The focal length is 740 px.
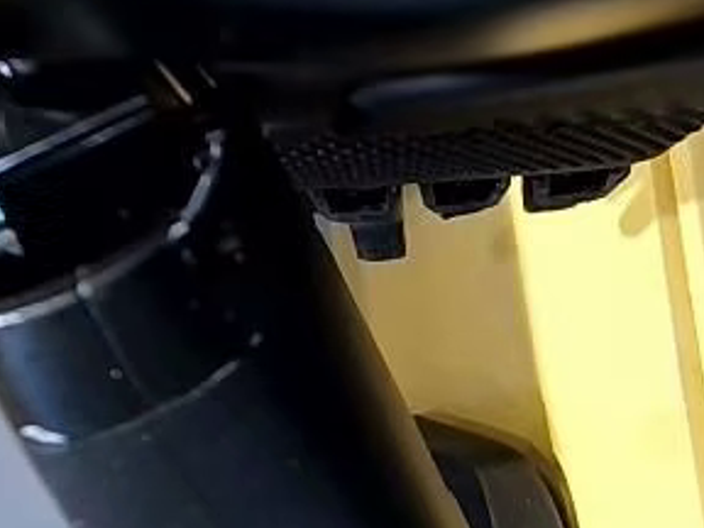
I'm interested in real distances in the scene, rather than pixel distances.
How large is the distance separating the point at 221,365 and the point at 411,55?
0.027m

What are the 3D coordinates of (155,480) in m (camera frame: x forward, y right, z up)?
(0.060, -0.017, -0.018)

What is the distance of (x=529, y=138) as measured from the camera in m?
0.072

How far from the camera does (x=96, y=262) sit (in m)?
0.057

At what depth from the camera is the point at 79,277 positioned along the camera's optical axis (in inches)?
2.23

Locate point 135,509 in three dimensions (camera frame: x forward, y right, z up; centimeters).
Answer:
(6.1, -1.8, -2.1)

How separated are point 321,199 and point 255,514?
2.87 inches

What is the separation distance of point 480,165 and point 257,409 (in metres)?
0.039

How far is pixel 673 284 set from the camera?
245mm

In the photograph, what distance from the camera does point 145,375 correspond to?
58 millimetres

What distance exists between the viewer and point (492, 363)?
0.369 metres

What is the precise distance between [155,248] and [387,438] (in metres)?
0.027

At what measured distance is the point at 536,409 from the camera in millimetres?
333

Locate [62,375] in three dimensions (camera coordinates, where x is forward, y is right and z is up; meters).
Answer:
(0.058, -0.023, -0.009)

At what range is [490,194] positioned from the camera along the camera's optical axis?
0.139 meters

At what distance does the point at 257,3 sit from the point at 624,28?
2.5 cm

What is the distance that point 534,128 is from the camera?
2.74 inches

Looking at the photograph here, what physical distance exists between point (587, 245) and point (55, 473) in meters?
0.258
